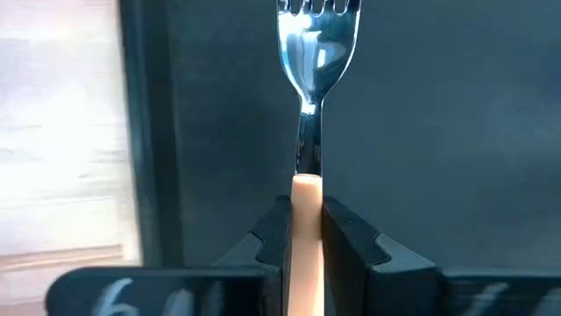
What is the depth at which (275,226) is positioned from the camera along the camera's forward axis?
0.256ft

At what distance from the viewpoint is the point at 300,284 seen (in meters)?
0.10

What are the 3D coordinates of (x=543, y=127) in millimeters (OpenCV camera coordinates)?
(214, -27, 230)

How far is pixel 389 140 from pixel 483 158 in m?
0.09

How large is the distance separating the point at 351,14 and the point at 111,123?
142mm

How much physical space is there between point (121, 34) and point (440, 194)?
240mm

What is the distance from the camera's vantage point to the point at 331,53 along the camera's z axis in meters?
0.10

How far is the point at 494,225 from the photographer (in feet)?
0.78

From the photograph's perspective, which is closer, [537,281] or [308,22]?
[537,281]

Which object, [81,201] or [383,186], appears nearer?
[81,201]

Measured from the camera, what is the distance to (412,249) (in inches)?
8.76

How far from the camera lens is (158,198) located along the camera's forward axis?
0.17 m

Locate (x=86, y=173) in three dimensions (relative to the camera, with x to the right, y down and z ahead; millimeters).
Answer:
(-114, 7, 164)

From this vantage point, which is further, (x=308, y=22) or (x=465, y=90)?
(x=465, y=90)

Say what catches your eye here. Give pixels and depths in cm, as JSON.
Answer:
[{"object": "fork", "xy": [308, 104], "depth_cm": 10.2}]

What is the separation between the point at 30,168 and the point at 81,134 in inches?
1.32

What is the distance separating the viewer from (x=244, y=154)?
18.0 centimetres

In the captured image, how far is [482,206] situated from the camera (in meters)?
0.23
